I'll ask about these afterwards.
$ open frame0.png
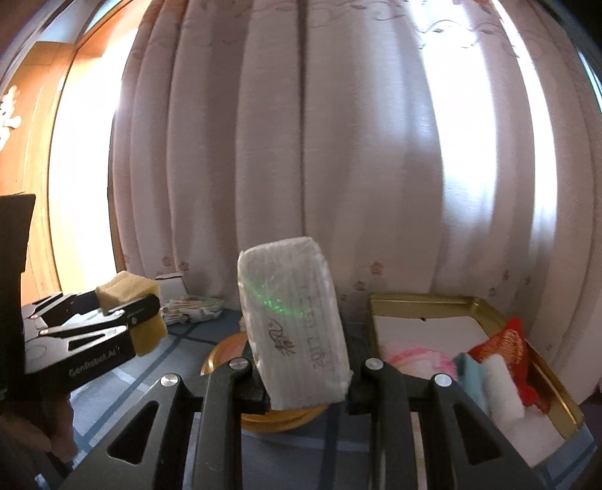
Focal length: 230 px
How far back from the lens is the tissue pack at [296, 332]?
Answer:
Looks like 2.4 inches.
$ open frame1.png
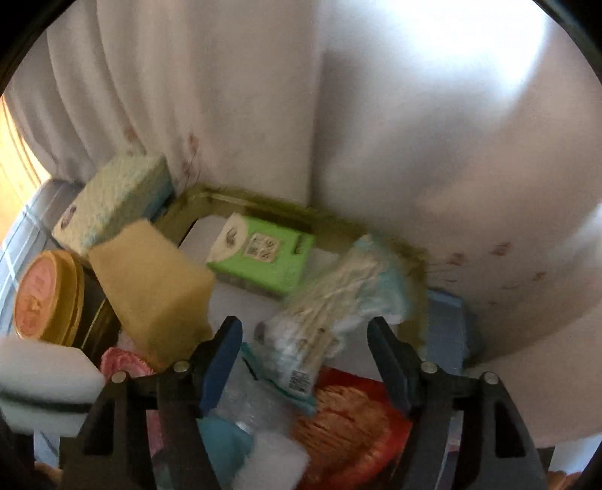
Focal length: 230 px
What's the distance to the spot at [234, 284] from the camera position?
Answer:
Close to 6.8 inches.
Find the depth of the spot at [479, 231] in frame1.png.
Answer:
About 5.3 inches.
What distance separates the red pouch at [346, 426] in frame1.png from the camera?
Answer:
The camera is 3.7 inches from the red pouch at [346, 426] in frame1.png.
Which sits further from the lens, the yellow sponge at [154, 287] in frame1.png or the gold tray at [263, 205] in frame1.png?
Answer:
The more distant is the gold tray.
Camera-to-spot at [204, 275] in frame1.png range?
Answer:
That's 3.8 inches.
